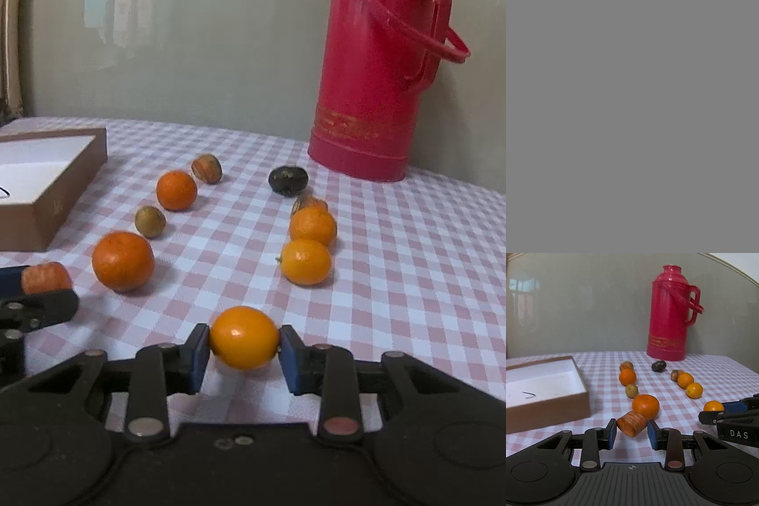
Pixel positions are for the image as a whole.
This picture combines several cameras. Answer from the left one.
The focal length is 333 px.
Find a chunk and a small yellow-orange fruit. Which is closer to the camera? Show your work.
Chunk: at (46, 278), depth: about 15.7 cm
Small yellow-orange fruit: at (244, 336), depth: about 12.9 cm
Depths: 12.9 < 15.7
Closer: small yellow-orange fruit
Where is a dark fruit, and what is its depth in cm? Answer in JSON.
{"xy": [287, 179], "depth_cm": 33.3}
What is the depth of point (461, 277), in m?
0.257
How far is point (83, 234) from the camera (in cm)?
26.2
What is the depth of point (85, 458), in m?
0.043
